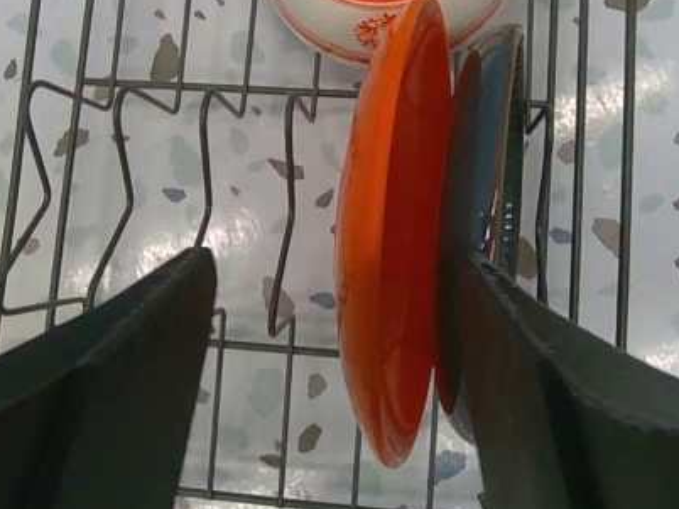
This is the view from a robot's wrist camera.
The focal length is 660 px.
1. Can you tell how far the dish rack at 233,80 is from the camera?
310 mm
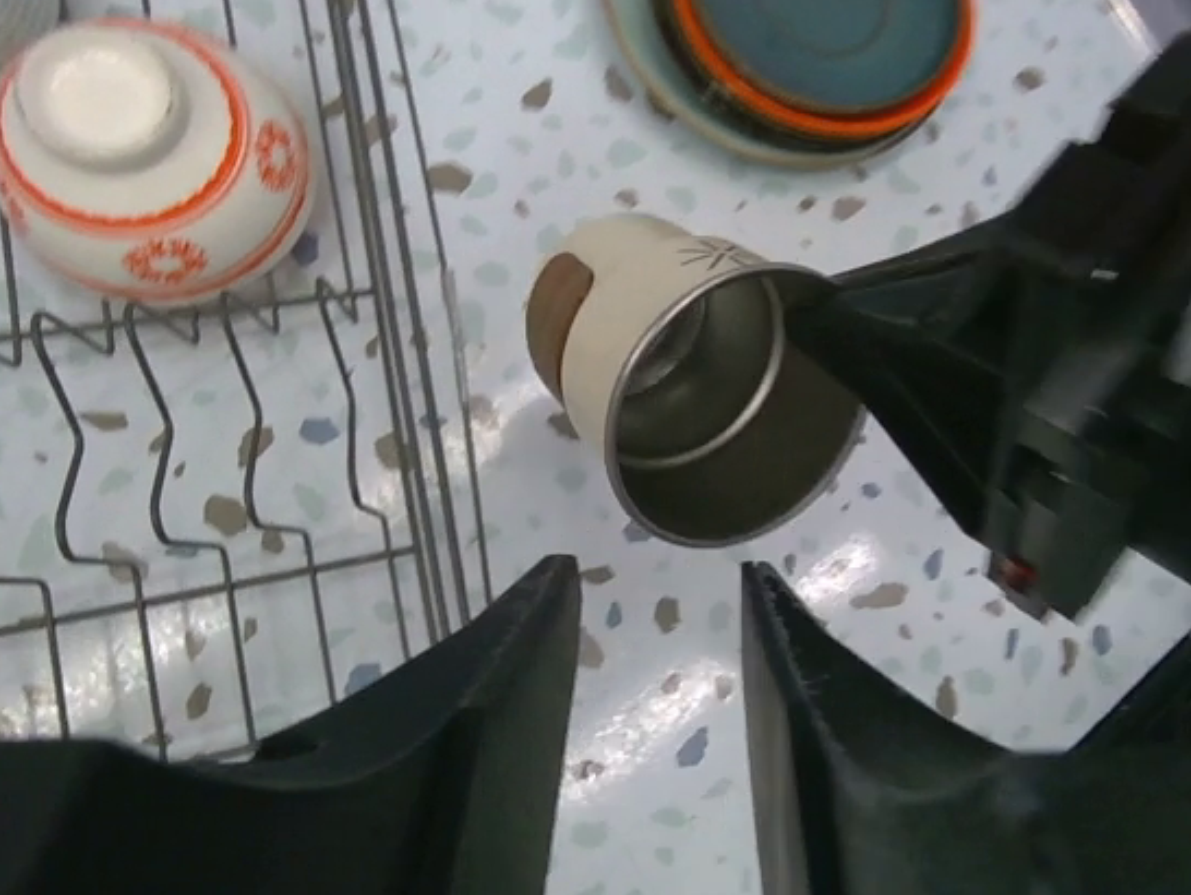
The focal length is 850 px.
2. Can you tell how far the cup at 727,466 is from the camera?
250 mm
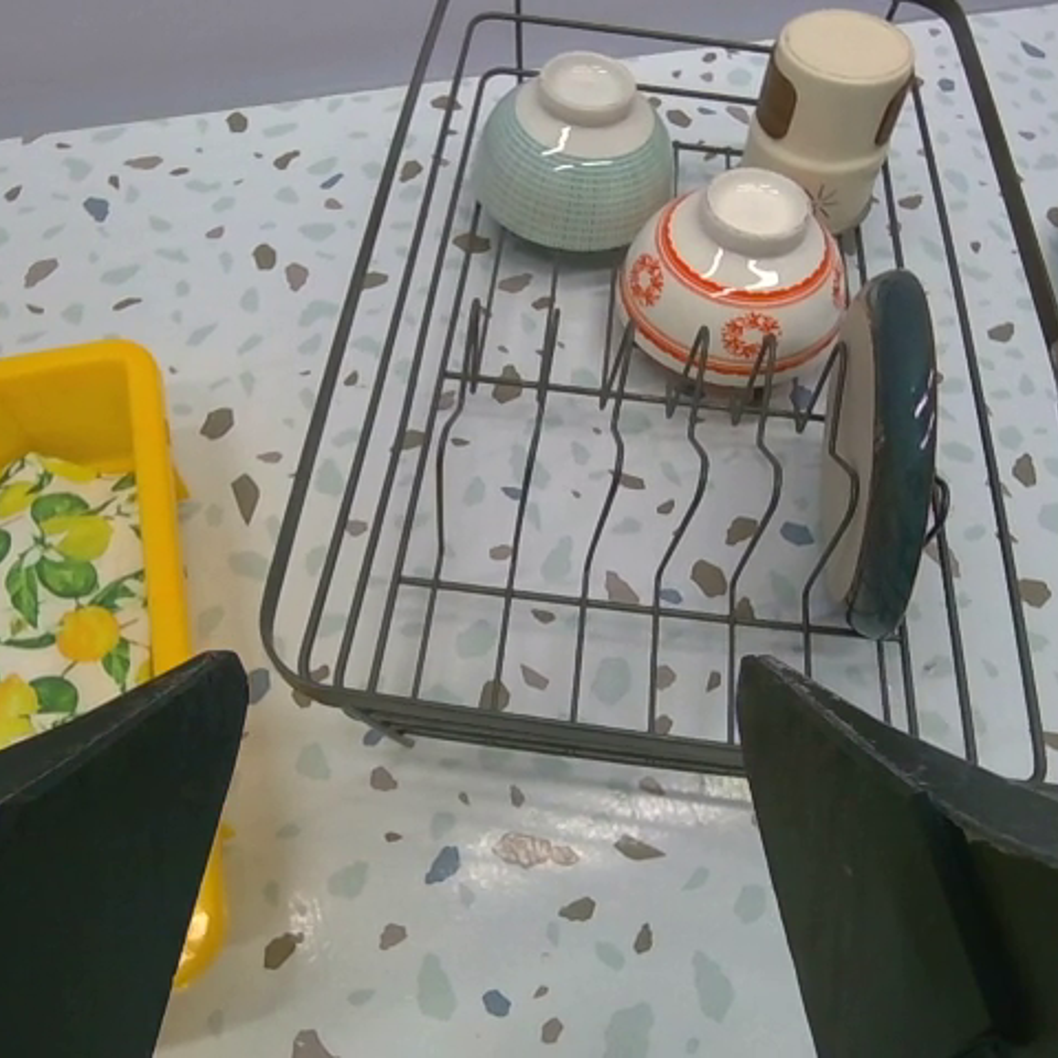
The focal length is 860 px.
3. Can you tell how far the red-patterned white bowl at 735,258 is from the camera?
378 mm
